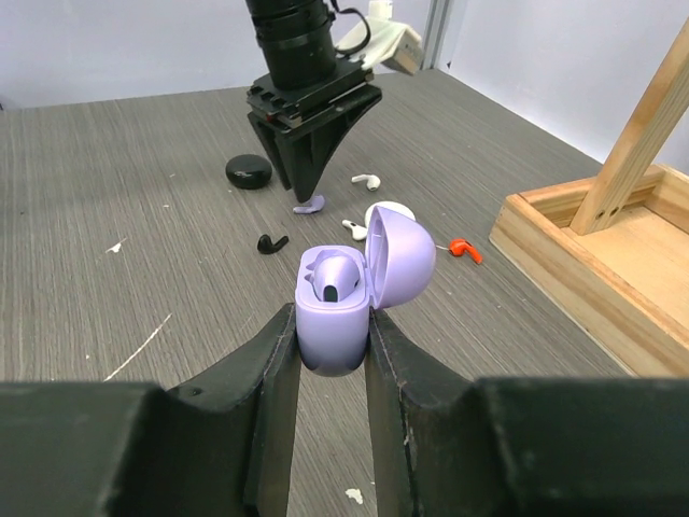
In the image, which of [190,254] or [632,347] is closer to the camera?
[632,347]

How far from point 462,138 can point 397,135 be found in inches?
3.66

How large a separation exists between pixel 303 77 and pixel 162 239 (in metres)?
0.186

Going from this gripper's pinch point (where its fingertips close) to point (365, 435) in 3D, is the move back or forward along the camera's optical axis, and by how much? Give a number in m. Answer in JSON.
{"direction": "forward", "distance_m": 0.113}

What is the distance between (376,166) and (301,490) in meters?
0.370

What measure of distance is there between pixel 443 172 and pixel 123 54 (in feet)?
1.576

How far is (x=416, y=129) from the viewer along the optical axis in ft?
1.940

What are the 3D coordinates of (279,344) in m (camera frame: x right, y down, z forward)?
(-0.015, 0.020, 0.106)

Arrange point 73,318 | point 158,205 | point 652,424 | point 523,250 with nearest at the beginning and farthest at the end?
point 652,424 < point 73,318 < point 523,250 < point 158,205

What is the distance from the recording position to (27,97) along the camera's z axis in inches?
22.88

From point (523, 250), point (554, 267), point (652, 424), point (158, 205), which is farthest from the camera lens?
point (158, 205)

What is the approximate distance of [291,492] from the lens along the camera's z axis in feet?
0.769

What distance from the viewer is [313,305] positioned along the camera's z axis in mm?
109

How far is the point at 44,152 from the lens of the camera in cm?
46.4

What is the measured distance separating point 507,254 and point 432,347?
0.143m

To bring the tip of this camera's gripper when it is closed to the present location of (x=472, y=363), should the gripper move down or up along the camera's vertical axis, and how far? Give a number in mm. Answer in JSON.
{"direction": "down", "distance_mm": 56}

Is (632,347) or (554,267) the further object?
(554,267)

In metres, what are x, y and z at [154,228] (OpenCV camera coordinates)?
(-0.169, -0.032, 0.387)

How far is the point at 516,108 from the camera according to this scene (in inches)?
27.65

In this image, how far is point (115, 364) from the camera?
0.926 feet

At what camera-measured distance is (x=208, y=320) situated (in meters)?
0.316

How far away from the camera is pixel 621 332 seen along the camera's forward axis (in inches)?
12.28

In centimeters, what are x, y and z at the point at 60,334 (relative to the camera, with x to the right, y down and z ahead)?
(-19.6, 5.0, 29.5)

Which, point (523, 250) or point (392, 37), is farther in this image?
point (523, 250)

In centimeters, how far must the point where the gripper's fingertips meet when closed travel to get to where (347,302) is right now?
4.0

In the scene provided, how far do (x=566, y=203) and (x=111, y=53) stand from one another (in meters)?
0.620

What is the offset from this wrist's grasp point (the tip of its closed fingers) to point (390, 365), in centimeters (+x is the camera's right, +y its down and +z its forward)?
(1.3, 0.4, -5.9)
